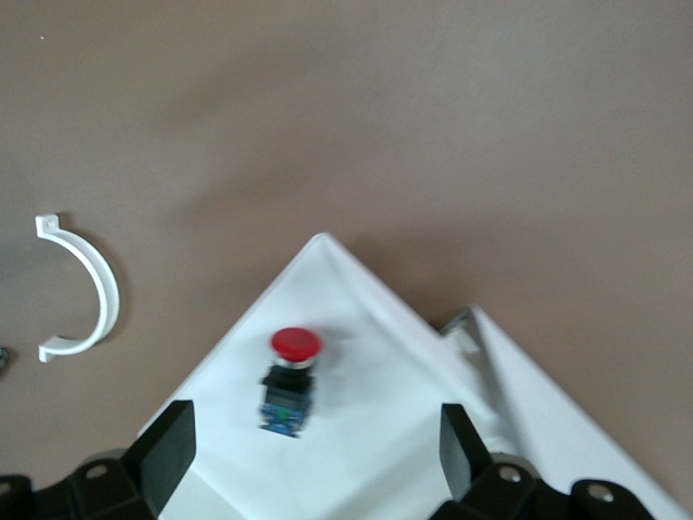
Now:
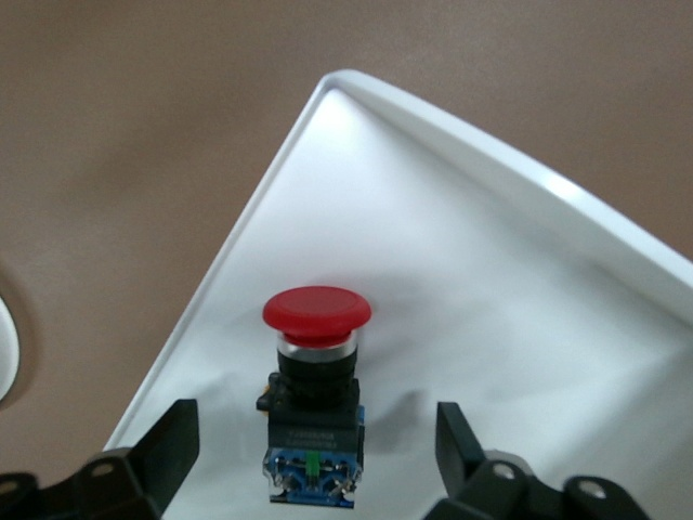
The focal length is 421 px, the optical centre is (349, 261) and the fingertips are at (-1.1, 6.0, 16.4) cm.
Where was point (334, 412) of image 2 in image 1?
[297, 392]
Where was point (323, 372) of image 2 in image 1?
[293, 373]
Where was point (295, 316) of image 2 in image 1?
[283, 346]
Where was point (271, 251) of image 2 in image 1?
[277, 310]
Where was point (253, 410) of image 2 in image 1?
[257, 383]
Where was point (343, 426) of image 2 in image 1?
[300, 399]
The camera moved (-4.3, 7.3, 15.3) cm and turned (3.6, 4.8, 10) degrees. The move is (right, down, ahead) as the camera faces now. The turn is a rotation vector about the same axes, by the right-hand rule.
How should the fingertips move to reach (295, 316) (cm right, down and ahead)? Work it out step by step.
In image 1: (283, 346)
Lens distortion: small
Corrected for the turn = (283, 346) rotated by (-3.6, -4.8, -10) degrees = (264, 389)
Disparity in y = 389 - 316 = 73 px
Pixels from centre = 389 - 261 = 128 px
Depth = (focal length · move down - pixels from centre · move ahead) / disparity = (421 · 7.3 - 128 · 15.3) / 73 = (3073.3 - 1958.4) / 73 = 1114.9 / 73 = 15.3 cm
Right of the camera = (x - centre x) · depth / focal length = (295 - 349) · 15.3 / 421 = -2.0 cm
Down from the camera = (y - centre y) · depth / focal length = (316 - 261) · 15.3 / 421 = 2.0 cm
Offset = (right, down, depth) - fingertips = (-2.0, 2.0, 15.3) - (-1.1, 6.0, 16.4) = (-0.9, -4.0, -1.1) cm
Would the fingertips close on that exact spot? no
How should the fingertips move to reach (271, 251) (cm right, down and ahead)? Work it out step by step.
In image 1: (277, 310)
Lens distortion: small
Corrected for the turn = (277, 310) rotated by (-3.6, -4.8, -10) degrees = (252, 353)
Disparity in y = 353 - 251 = 102 px
Pixels from centre = 353 - 261 = 92 px
Depth = (focal length · move down - pixels from centre · move ahead) / disparity = (421 · 7.3 - 92 · 15.3) / 102 = (3073.3 - 1407.6) / 102 = 1665.7 / 102 = 16.3 cm
Right of the camera = (x - centre x) · depth / focal length = (271 - 349) · 16.3 / 421 = -3.0 cm
Down from the camera = (y - centre y) · depth / focal length = (251 - 261) · 16.3 / 421 = -0.4 cm
Offset = (right, down, depth) - fingertips = (-3.0, -0.4, 16.3) - (-1.1, 6.0, 16.4) = (-1.9, -6.4, -0.1) cm
Would the fingertips close on that exact spot? no
